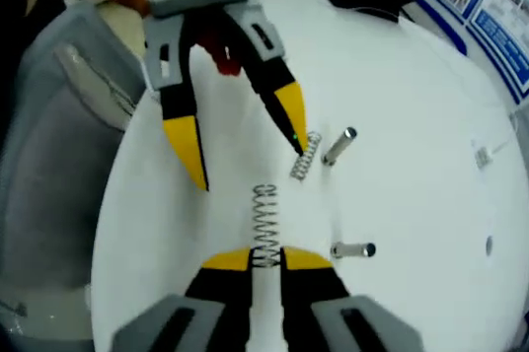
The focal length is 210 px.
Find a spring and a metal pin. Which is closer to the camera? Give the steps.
Spring: at (302, 163), depth ≈ 20.8 cm
Metal pin: at (348, 135), depth ≈ 16.5 cm
Depths: 16.5 < 20.8
Answer: metal pin
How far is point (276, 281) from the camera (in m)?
0.159
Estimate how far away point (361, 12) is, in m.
0.425
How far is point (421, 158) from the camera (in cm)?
23.4
